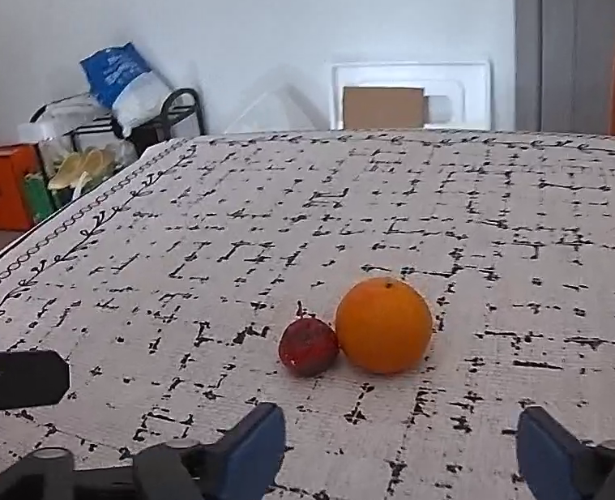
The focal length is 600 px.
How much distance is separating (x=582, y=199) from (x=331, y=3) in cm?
149.2

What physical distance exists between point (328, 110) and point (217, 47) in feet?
1.40

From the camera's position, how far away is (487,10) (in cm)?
153.1

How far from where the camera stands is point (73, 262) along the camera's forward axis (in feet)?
1.28

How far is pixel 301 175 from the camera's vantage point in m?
0.46

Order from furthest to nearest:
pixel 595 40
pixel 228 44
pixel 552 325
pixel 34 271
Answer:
pixel 228 44, pixel 595 40, pixel 34 271, pixel 552 325

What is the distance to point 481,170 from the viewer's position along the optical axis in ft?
1.39

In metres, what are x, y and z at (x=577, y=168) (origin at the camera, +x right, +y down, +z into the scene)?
(0.191, -0.060, 0.400)

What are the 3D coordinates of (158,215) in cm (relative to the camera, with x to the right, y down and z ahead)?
(-11.0, -2.6, 43.8)

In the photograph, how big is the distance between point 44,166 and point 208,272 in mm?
2029

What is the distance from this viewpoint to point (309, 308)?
298mm

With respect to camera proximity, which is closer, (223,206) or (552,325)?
(552,325)

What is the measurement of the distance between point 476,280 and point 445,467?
119 millimetres

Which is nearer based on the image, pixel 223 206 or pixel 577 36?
pixel 223 206

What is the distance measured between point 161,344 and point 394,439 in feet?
0.43

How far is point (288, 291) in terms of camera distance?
0.31 metres

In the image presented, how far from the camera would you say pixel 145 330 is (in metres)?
0.30

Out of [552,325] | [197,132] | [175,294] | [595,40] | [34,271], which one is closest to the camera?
[552,325]

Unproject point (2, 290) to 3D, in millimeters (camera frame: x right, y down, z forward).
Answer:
(-205, 25, 366)

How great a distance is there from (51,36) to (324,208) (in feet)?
6.84

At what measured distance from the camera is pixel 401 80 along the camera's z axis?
66.68 inches

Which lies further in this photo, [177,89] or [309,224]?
[177,89]

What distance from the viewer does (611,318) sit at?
257mm
